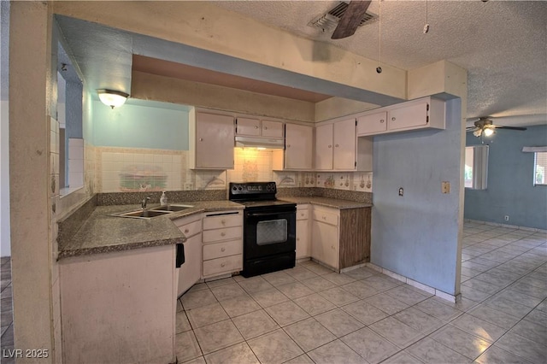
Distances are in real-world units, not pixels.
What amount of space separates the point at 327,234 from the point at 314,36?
97.1 inches

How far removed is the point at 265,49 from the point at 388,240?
285cm

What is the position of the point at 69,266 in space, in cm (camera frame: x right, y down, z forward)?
(-118, 49, 149)

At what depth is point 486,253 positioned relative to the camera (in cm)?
435

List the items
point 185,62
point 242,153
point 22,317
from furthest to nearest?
point 242,153 → point 185,62 → point 22,317

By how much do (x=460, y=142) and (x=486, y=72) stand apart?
824 mm

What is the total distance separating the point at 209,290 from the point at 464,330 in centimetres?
247

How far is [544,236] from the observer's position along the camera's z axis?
538 centimetres

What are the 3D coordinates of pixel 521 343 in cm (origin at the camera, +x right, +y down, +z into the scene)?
(200, 130, 208)

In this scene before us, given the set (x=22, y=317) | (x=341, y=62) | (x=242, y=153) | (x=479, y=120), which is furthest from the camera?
(x=479, y=120)

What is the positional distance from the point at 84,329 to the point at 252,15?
89.8 inches

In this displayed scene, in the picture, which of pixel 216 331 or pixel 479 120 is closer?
pixel 216 331

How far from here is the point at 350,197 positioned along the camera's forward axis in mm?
3953

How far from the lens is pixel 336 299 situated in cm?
274

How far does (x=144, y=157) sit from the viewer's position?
325 centimetres

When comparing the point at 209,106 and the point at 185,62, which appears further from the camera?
the point at 209,106

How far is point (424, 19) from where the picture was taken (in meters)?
1.80

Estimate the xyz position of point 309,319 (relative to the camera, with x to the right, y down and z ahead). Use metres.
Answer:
(0.33, 1.26, 2.36)

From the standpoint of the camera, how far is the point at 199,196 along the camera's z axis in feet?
11.6

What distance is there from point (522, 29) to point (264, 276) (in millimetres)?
3365

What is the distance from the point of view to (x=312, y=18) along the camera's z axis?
1813mm

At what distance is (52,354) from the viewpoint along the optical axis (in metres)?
1.34
